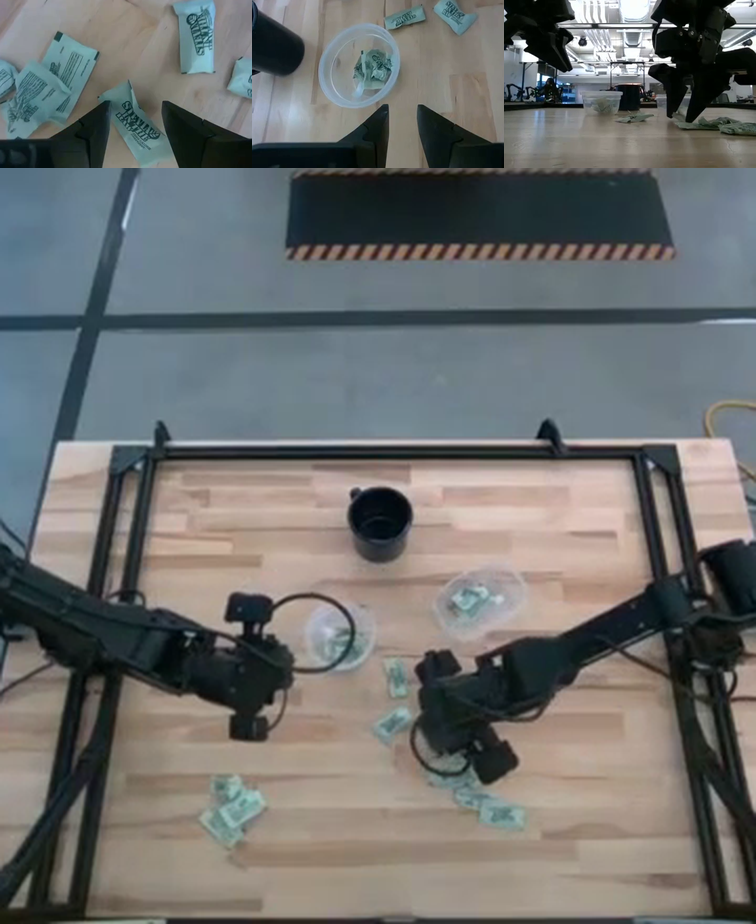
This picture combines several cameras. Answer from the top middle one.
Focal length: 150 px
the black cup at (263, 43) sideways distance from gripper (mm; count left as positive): +190
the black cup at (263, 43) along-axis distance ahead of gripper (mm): 124
